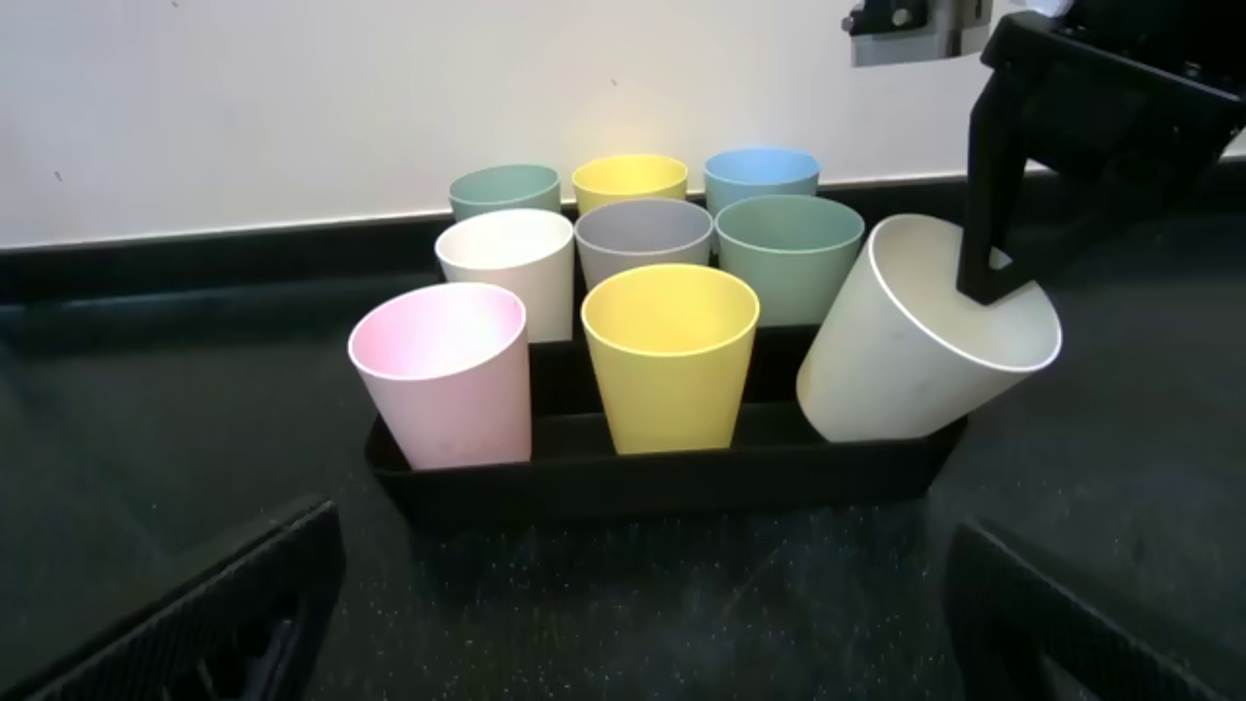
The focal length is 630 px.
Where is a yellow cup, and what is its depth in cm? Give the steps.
Pixel: (668, 314)
Edge pixels: (668, 266), (679, 449)
Span in pixels = √((679 - 668)² + (449 - 266)²) = 183 px
Physical span ≈ 9.0 cm
Depth = focal length × physical span / span in pixels = 630 × 9.0 / 183 = 31.0 cm
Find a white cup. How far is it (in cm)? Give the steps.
Pixel: (919, 353)
Edge pixels: (836, 301), (997, 392)
Span in pixels = √((997 - 836)² + (392 - 301)²) = 185 px
Physical span ≈ 6.7 cm
Depth = focal length × physical span / span in pixels = 630 × 6.7 / 185 = 22.8 cm
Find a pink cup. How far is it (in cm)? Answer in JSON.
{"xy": [439, 341], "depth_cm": 31.9}
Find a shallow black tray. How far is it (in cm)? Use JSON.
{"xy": [781, 468], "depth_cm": 27.7}
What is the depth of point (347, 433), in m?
0.369
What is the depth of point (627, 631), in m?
0.249
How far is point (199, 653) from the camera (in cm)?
6.8
